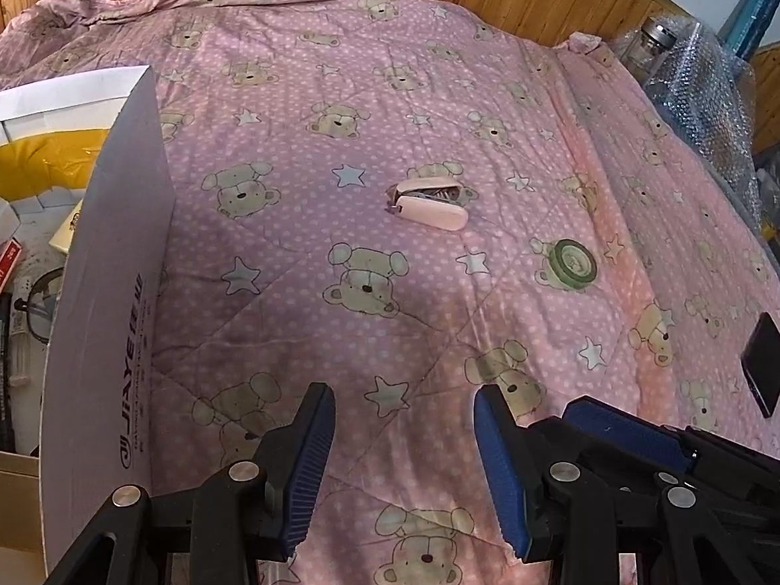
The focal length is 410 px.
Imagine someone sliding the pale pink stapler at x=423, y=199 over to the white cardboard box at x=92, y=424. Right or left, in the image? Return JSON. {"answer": "left"}
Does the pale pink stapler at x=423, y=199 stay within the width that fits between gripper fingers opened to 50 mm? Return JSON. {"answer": true}
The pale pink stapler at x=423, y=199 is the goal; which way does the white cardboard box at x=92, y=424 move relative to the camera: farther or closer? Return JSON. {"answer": "farther"}
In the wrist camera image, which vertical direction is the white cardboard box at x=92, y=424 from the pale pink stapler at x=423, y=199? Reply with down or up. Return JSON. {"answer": "down"}
